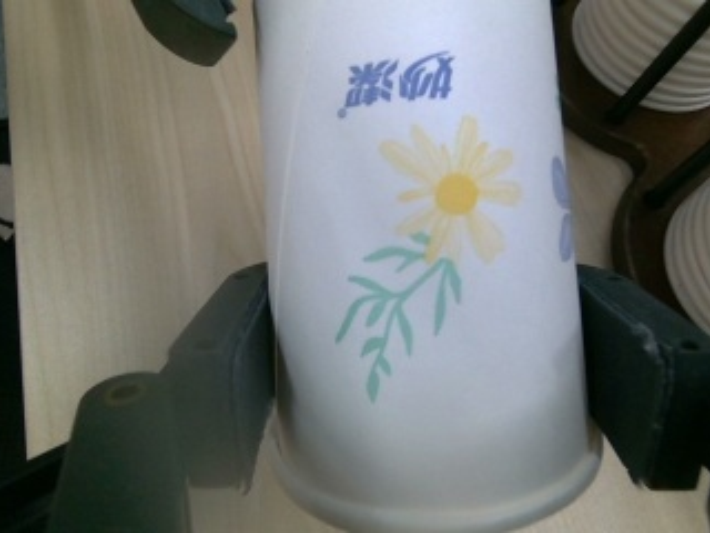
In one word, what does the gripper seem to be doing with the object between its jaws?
Grasping

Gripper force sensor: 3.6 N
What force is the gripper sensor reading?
3.6 N

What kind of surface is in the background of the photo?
A light wood-grain surface

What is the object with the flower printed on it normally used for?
Holding drinks

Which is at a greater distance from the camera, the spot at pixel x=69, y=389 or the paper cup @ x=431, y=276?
The spot at pixel x=69, y=389

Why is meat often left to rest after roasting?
Resting lets the juices settle back through the meat so that it stays moist when cut.

